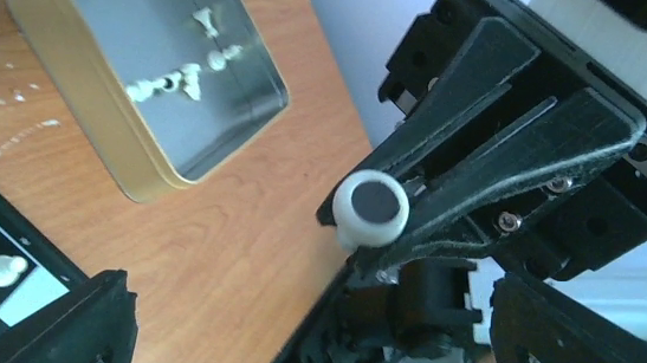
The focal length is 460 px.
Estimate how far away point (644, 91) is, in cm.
13.5
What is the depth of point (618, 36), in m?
0.14
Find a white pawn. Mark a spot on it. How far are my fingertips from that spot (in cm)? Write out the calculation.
Where the fingertips would meet: pixel (313, 300), depth ≈ 9.5 cm
White pawn: pixel (1, 271), depth ≈ 24.1 cm
Ahead = object depth − fingertip depth = 24.1 − 9.5 = 14.6 cm
Right of the fingertips ≈ -16.2 cm
Down from the fingertips ≈ 3.9 cm
Distance = √(ahead² + right² + down²) = √(14.6² + (-16.2)² + 3.9²) = 22.2 cm
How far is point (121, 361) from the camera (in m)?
0.09
